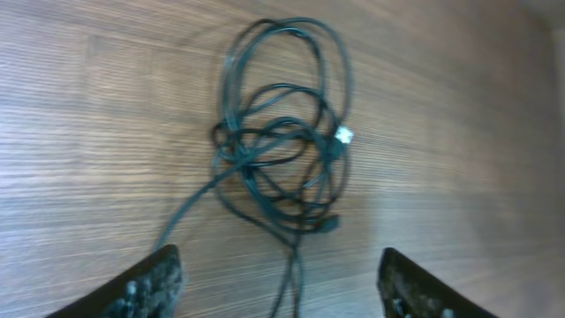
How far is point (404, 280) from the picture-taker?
7.7cm

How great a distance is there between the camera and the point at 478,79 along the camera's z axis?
0.46m

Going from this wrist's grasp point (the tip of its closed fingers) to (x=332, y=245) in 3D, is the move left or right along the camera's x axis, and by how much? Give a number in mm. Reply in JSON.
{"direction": "right", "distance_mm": 47}

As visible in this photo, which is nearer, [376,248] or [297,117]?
[297,117]

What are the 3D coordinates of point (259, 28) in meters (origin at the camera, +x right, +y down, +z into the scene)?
(-0.020, -0.112, 0.243)

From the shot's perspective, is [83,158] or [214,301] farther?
[214,301]

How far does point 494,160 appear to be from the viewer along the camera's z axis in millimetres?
467

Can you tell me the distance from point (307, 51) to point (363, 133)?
102 mm

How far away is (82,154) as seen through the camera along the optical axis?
169 millimetres

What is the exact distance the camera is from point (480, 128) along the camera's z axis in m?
0.45

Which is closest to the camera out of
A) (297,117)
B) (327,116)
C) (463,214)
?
(297,117)

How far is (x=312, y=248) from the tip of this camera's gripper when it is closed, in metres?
0.17

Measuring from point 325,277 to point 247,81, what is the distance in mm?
185

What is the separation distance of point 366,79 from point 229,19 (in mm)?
160

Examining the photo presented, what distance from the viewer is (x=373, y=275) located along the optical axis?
0.960ft

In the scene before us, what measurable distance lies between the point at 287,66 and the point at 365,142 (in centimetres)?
11.6

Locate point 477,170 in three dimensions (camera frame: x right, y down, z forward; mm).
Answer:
(295, 17, 430)

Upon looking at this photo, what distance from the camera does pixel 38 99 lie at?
0.526ft

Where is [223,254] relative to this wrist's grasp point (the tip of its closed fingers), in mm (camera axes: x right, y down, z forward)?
(-42, 36, 115)

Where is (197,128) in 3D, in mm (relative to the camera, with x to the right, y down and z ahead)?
(-62, -23, 208)

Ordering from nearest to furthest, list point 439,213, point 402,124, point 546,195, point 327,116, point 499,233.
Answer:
point 327,116, point 402,124, point 439,213, point 499,233, point 546,195

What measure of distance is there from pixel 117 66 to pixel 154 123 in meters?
0.04

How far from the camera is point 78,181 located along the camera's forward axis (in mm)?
167

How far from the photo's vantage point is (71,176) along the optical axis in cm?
16.5

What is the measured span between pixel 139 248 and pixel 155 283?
0.395 feet

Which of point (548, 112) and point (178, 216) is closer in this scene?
point (178, 216)

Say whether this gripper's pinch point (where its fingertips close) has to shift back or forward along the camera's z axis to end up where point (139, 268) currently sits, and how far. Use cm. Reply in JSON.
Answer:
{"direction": "back", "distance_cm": 2.2}
